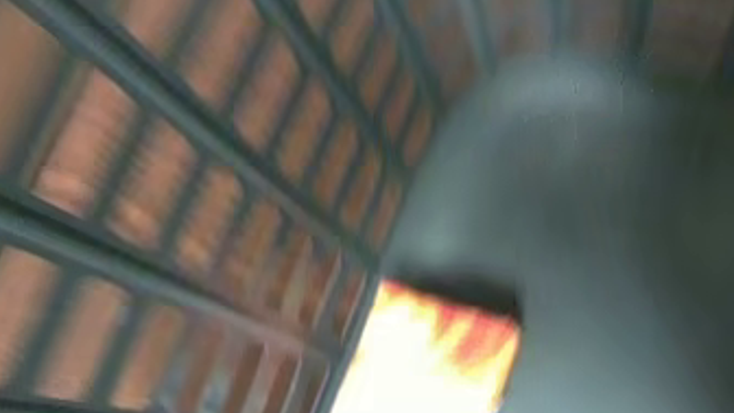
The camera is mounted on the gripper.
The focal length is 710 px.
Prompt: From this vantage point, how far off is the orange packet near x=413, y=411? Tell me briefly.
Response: Around 23 cm.

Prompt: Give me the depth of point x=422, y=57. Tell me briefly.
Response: Roughly 25 cm.

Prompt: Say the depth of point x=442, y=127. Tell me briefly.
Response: Its depth is about 28 cm.

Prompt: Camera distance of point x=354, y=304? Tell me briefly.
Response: I'd estimate 26 cm.

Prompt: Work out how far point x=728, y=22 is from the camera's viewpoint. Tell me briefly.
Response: About 23 cm from the camera.

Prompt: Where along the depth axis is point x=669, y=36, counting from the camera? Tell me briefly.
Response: Point x=669, y=36 sits about 25 cm away.

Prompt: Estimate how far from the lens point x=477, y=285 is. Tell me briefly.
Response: About 26 cm from the camera.

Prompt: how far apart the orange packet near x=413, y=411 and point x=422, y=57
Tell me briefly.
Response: About 12 cm apart.

